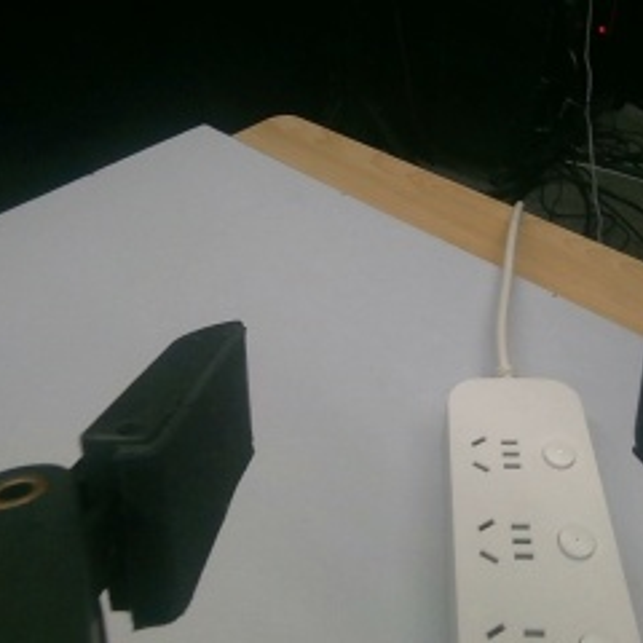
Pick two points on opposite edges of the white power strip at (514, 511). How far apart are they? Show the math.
Actual size ~ 6.4 cm
Edges: (454, 514), (607, 508)
Size in pixels = sqrt((607 - 454)**2 + (514 - 508)**2) = 153 px
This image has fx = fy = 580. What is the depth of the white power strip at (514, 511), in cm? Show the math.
Distance = focal length * actual size / size in pixels = 580 * 6.4 / 153 = 24.3 cm
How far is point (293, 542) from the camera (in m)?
0.271
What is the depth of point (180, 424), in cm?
6.9
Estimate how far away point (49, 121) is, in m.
0.605
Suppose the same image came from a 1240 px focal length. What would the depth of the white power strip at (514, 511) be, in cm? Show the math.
Distance = focal length * actual size / size in pixels = 1240 * 6.4 / 153 = 51.9 cm
